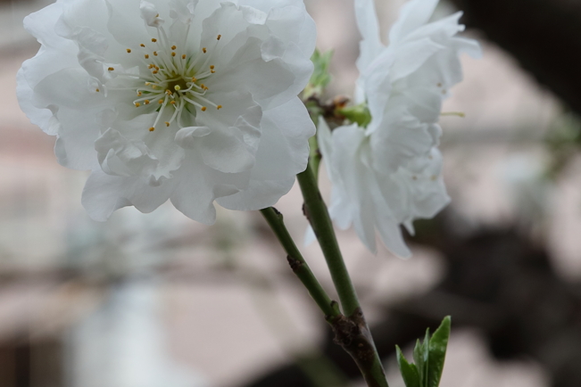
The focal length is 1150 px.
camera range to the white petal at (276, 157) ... 0.165 m
